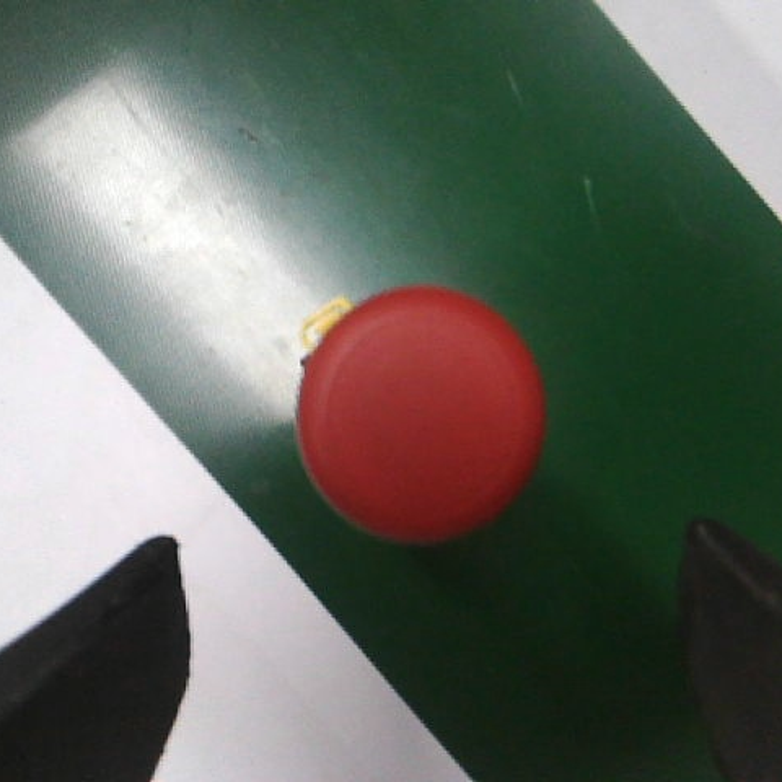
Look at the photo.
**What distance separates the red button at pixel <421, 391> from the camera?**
approximately 0.107 m

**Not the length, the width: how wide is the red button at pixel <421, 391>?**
approximately 0.035 m

